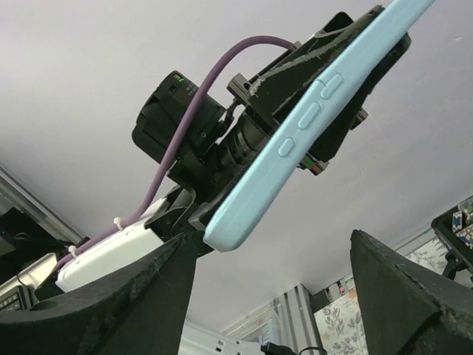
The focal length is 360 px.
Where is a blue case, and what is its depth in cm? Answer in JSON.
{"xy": [333, 89], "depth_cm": 12.0}
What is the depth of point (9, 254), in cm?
67.3
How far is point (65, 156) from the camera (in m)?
0.677
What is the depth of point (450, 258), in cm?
57.9
